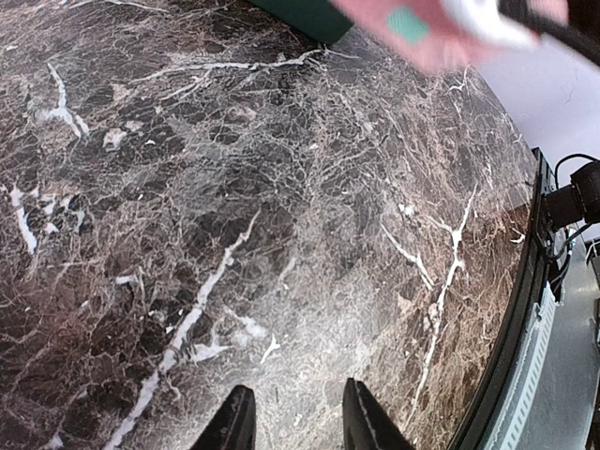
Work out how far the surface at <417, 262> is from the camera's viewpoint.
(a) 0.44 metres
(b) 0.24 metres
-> (b)
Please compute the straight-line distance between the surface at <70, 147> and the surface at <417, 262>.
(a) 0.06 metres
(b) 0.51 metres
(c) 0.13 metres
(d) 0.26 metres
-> (d)
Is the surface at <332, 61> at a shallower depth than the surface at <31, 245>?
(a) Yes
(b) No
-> (b)
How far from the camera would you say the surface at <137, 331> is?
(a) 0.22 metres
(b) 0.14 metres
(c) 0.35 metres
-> (b)
